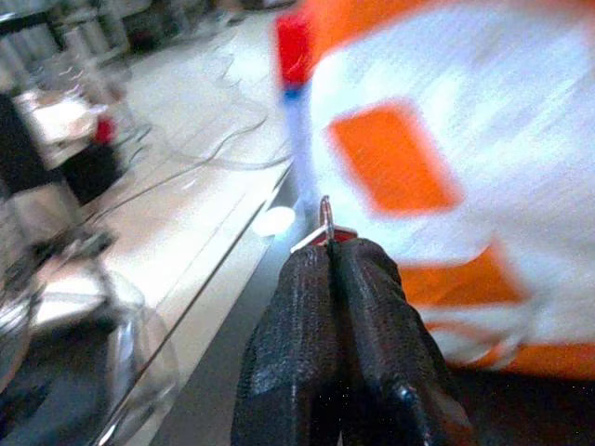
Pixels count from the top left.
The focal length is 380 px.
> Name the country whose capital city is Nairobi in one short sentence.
Nairobi is the capital of Kenya.
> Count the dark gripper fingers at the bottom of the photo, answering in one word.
Two
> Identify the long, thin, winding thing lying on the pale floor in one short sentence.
It is a cable.
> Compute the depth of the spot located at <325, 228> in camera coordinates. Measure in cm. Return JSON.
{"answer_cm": 11.4}
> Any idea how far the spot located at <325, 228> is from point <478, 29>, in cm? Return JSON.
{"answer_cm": 8.6}
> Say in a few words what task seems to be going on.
Gripping a small object
